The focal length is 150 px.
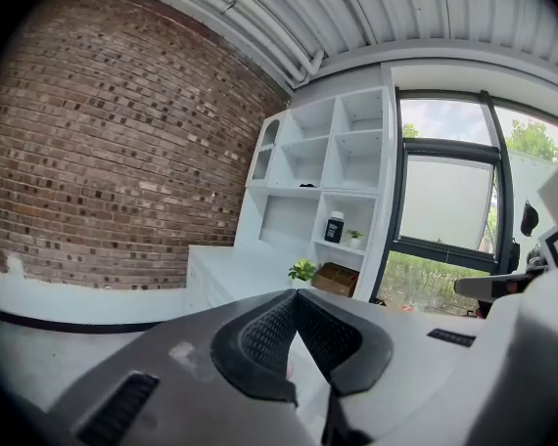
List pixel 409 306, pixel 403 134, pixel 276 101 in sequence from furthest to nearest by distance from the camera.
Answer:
1. pixel 276 101
2. pixel 403 134
3. pixel 409 306

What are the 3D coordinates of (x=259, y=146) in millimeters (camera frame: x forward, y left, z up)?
(1113, 162, 620)

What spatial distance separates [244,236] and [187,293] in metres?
0.617

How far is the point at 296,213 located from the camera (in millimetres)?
1141

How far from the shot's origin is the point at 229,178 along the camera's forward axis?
118.0 cm

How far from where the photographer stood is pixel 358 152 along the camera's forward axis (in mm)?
752

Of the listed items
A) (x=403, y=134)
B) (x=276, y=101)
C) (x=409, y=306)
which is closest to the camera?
(x=409, y=306)

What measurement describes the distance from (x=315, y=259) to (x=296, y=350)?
0.488 meters

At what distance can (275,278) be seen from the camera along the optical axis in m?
0.736

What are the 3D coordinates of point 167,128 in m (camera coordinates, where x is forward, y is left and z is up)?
(0.763, 0.749, 0.613)

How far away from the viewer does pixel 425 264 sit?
74.6 cm

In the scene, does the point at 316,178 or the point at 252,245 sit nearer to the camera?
the point at 316,178

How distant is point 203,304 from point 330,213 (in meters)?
0.847

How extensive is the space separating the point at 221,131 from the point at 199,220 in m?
0.718

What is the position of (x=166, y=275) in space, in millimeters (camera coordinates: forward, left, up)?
(949, 838, -391)

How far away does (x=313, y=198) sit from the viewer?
0.980 m

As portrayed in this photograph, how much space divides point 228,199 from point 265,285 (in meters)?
0.829

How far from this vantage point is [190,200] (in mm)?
995

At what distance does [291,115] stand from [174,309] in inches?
69.44

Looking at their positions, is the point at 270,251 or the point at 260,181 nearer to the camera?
the point at 260,181

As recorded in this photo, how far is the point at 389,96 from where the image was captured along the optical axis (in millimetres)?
520

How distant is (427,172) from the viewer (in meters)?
0.803

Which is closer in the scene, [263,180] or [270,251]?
[263,180]
